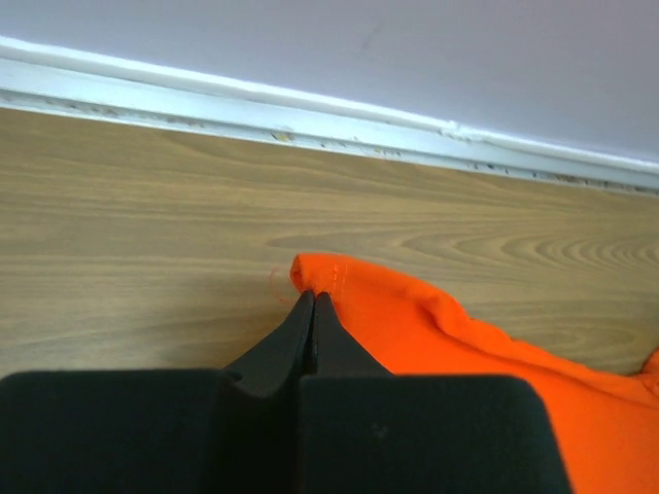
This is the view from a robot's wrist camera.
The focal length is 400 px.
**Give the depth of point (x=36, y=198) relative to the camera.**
~22.5 cm.

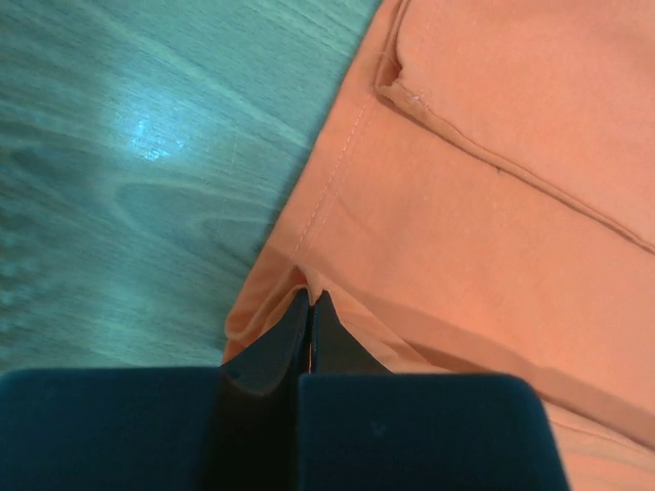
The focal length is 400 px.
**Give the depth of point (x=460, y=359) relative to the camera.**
~20.9 cm.

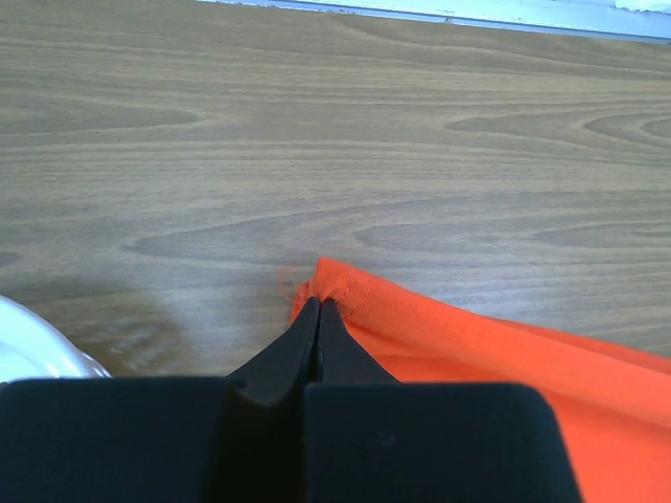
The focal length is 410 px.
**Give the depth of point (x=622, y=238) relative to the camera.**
~26.7 cm.

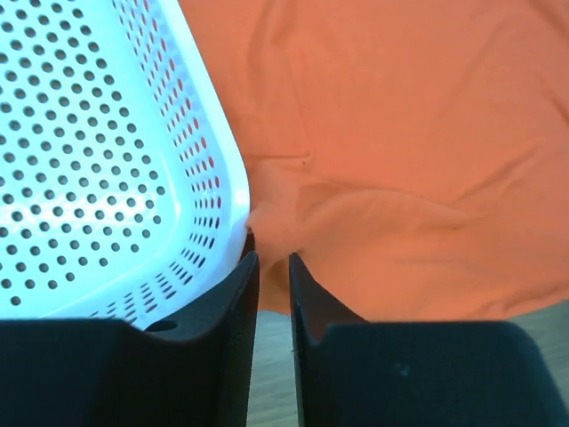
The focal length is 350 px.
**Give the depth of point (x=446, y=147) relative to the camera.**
~35.1 cm.

